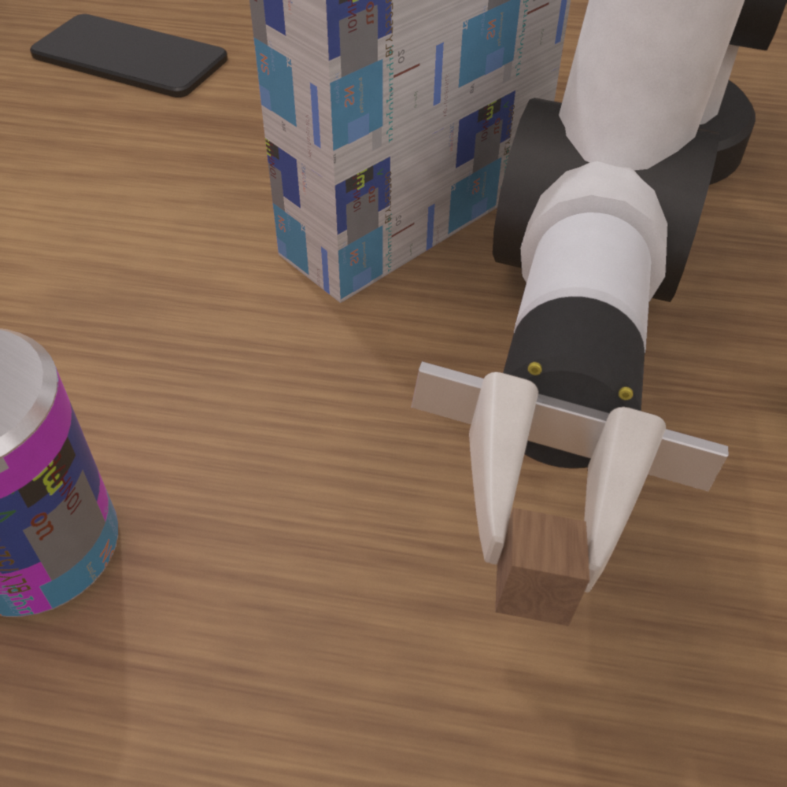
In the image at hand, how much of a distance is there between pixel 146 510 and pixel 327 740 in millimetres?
142

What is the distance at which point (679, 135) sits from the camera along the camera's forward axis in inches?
16.93

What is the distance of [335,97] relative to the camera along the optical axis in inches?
16.38

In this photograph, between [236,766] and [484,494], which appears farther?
[236,766]

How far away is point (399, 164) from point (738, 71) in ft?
1.211

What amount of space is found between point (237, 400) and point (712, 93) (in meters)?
0.362

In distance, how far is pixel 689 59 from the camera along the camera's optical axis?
1.326 ft

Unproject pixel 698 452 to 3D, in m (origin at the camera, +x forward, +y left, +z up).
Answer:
(0.321, -0.112, -0.021)

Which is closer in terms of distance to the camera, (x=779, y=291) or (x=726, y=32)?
(x=726, y=32)

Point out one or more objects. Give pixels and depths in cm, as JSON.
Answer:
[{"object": "phone", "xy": [130, 54], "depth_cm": 68.5}]

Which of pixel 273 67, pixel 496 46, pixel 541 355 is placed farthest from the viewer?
pixel 496 46

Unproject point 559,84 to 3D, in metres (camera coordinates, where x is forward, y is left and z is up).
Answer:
(0.678, -0.129, 0.239)

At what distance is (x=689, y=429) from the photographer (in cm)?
45.5

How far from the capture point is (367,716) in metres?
0.355

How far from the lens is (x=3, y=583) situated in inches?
14.02

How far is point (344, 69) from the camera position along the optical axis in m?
0.410

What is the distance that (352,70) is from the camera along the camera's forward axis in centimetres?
41.4

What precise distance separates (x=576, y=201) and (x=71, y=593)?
0.947ft
